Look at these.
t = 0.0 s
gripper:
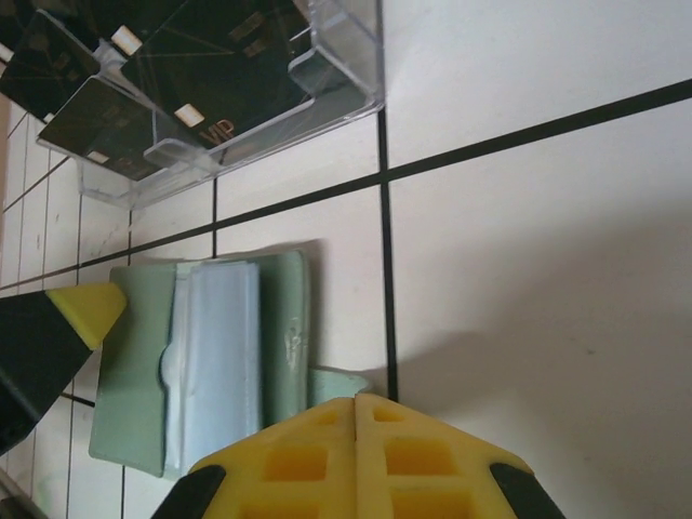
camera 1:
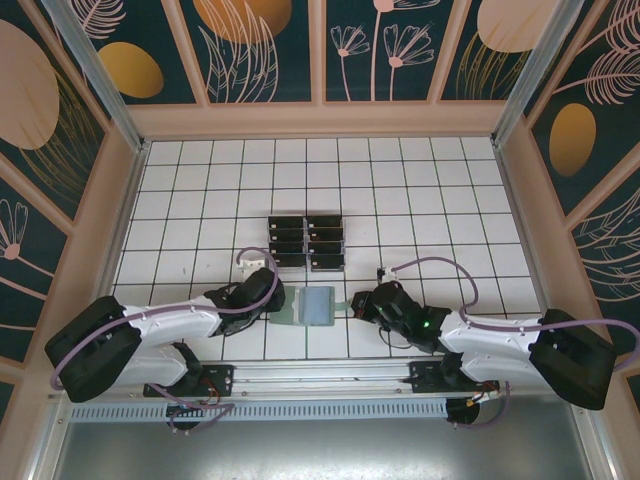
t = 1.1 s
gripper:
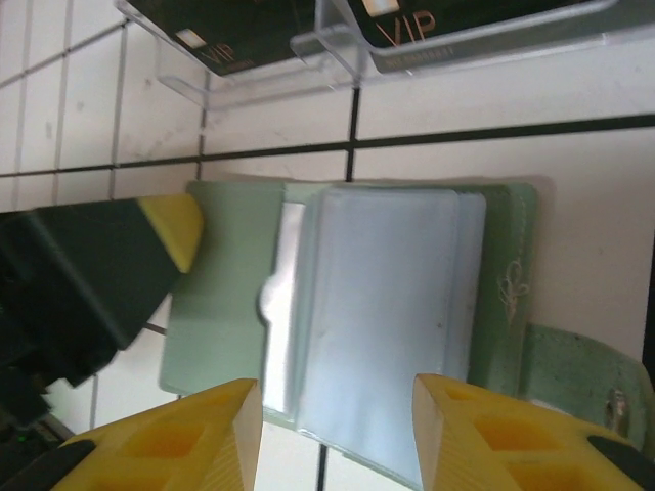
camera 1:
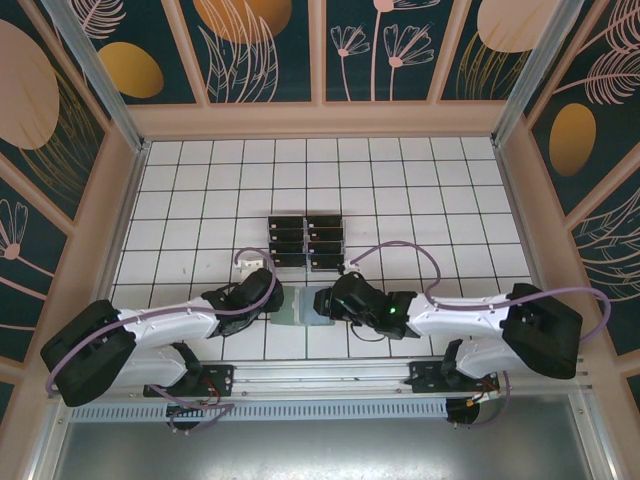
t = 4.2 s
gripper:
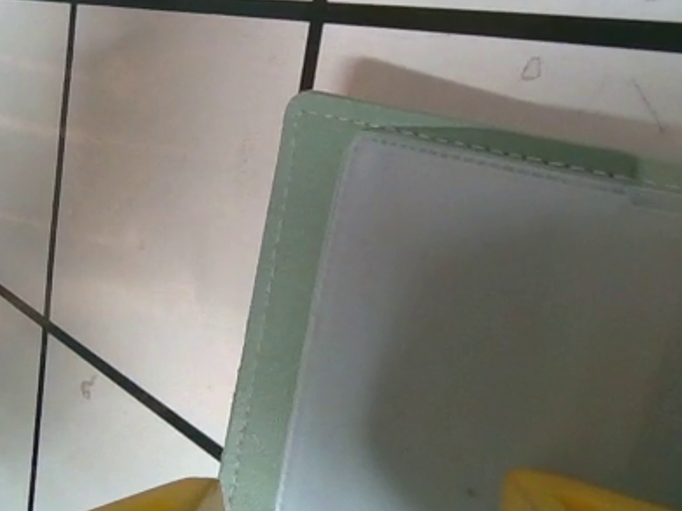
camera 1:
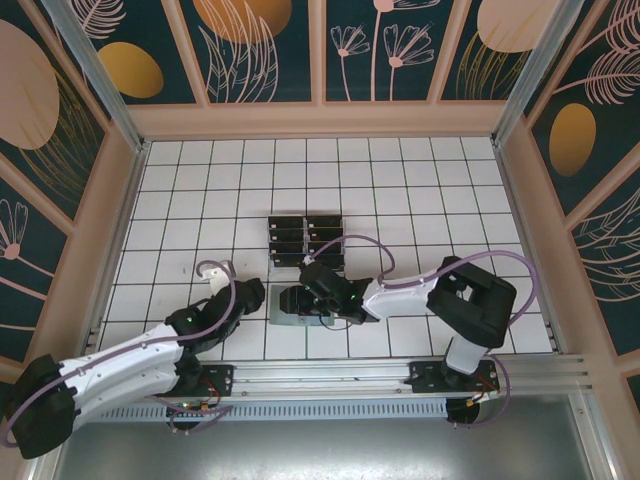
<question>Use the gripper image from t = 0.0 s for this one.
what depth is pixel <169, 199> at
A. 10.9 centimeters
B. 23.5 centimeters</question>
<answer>B</answer>
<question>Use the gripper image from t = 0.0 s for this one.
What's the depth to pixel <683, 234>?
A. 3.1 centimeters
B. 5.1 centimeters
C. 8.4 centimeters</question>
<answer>C</answer>
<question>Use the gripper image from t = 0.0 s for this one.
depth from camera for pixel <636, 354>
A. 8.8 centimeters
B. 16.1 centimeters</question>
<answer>A</answer>
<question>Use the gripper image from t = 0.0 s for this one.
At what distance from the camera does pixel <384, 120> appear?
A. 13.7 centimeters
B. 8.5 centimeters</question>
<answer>A</answer>
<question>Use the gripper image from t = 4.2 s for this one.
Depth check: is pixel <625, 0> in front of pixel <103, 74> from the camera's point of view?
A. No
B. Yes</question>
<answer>B</answer>
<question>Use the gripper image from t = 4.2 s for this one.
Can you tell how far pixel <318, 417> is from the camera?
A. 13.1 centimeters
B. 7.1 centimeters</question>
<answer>A</answer>
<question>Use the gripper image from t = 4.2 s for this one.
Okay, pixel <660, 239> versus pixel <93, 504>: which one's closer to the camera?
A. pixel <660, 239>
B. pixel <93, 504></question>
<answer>A</answer>
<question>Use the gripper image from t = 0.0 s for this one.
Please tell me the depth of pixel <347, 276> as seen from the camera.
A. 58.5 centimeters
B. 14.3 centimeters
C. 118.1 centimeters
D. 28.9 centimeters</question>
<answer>B</answer>
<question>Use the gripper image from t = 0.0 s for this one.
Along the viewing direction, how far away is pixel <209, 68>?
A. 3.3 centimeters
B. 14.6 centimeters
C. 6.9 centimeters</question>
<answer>B</answer>
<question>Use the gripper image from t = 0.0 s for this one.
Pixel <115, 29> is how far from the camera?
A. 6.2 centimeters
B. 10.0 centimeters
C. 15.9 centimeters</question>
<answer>C</answer>
